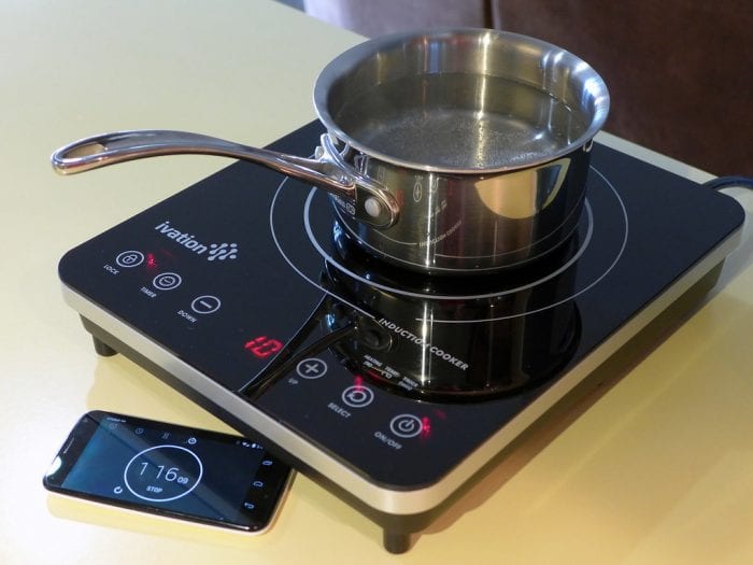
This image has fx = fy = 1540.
| approx. length of the smartphone | 123 mm |
| approx. length of the pot rim | 171 mm |
| approx. length of the induction cooktop | 348 mm |
| approx. length of the pot handle | 183 mm |
| Euclidean distance the induction cooktop at [387, 327] to the pot handle at [300, 168] | 99 mm |
| distance camera to the pot rim | 933 mm |
| the stainless steel saucepan observed depth | 912 mm |
